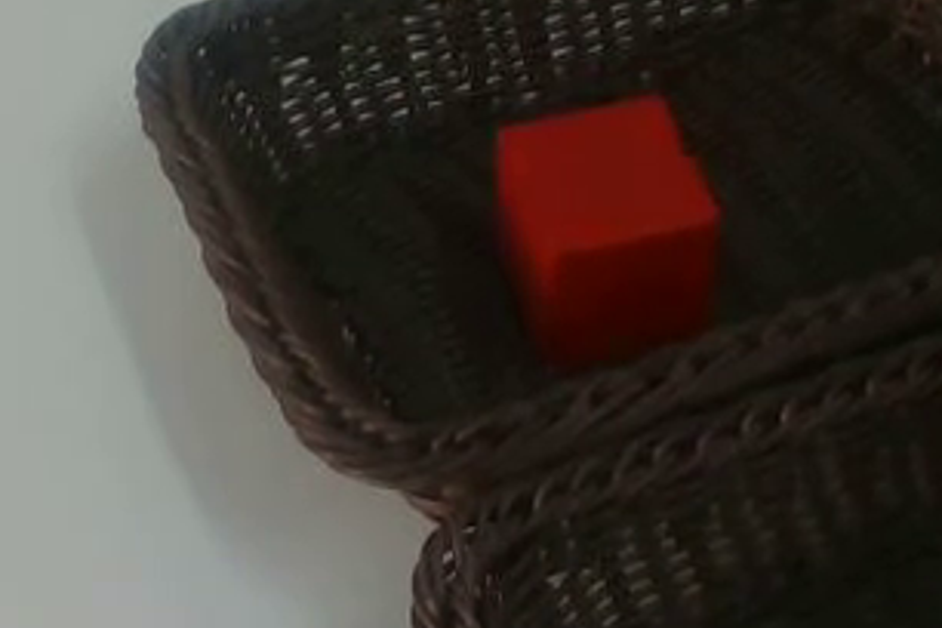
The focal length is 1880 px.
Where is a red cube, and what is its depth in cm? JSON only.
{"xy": [611, 217], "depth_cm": 50.7}
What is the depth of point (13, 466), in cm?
54.7
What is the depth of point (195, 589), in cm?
51.8
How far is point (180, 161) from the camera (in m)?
0.52
